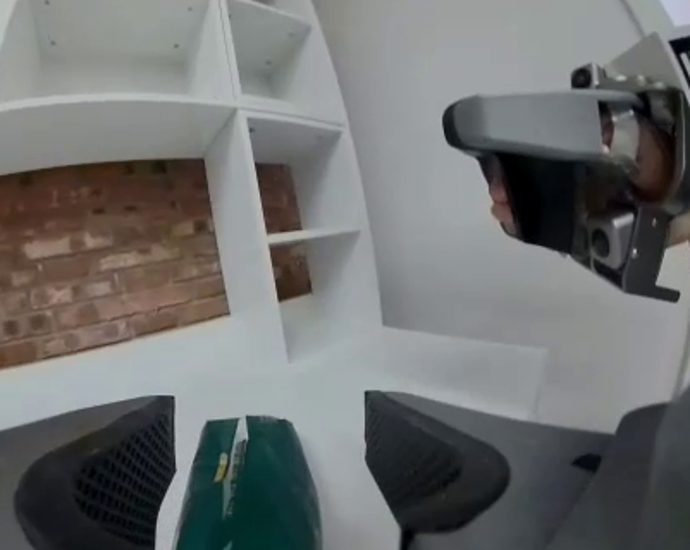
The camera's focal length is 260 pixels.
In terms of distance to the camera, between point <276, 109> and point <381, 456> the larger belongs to point <276, 109>.
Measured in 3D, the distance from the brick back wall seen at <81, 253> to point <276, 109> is 22 in.
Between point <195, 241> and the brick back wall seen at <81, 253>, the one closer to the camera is the brick back wall seen at <81, 253>.
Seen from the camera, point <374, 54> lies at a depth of 31 in.
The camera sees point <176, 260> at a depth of 23 in.
